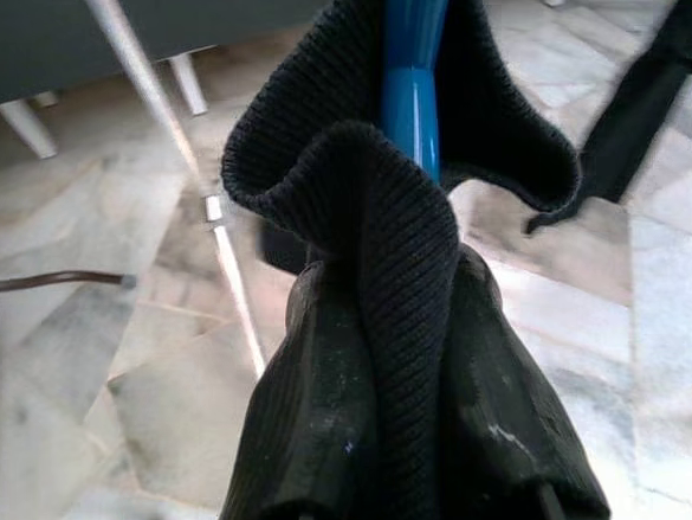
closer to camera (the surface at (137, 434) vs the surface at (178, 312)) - the surface at (137, 434)
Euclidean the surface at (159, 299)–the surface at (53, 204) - 0.415 meters
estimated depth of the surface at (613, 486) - 0.679 meters
